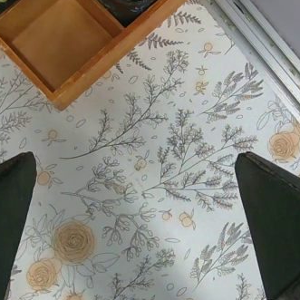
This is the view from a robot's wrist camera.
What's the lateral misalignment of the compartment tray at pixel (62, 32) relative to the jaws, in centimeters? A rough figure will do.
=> left by 7 cm
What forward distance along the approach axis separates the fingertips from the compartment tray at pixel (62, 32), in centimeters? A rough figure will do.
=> roughly 21 cm
